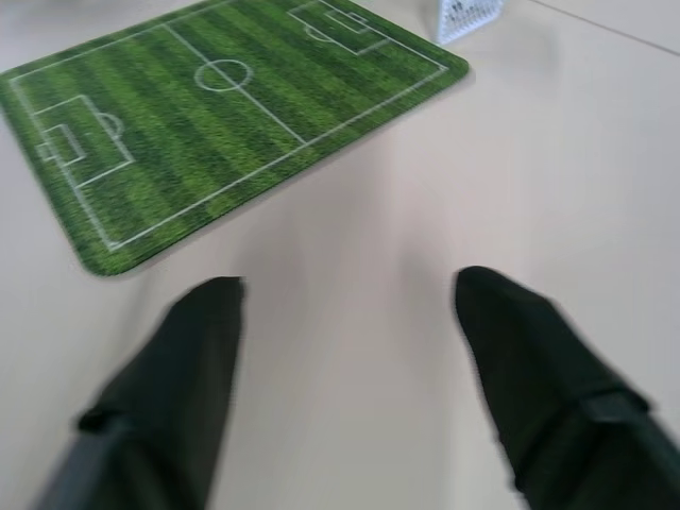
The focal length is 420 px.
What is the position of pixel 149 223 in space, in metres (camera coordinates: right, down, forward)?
(-0.076, -0.012, 0.172)

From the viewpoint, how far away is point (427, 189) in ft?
0.605

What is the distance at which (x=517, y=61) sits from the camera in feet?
0.790

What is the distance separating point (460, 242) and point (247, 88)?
14.5cm

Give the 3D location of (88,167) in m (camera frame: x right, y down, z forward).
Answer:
(-0.115, -0.041, 0.195)

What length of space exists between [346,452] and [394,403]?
20mm

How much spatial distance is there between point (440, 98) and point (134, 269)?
0.559 feet

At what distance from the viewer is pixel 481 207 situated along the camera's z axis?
17.8cm

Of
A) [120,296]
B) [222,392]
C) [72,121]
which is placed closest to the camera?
[222,392]

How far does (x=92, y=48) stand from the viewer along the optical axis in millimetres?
264

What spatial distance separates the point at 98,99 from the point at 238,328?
0.200 metres

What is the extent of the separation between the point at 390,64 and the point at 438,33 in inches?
1.54

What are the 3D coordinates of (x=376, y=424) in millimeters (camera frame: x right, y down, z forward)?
(13, 51, 126)

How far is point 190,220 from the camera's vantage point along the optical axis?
17.2 centimetres

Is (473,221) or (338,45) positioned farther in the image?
(338,45)

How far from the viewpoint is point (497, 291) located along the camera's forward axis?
0.275 feet

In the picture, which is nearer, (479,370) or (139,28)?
(479,370)

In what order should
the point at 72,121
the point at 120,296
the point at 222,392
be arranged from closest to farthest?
the point at 222,392 < the point at 120,296 < the point at 72,121

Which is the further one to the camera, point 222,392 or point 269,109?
point 269,109

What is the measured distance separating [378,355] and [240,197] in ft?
0.294

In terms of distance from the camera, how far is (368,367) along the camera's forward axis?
13.7 centimetres

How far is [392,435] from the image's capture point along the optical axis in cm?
12.4

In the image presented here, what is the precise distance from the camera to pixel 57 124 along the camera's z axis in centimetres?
21.7
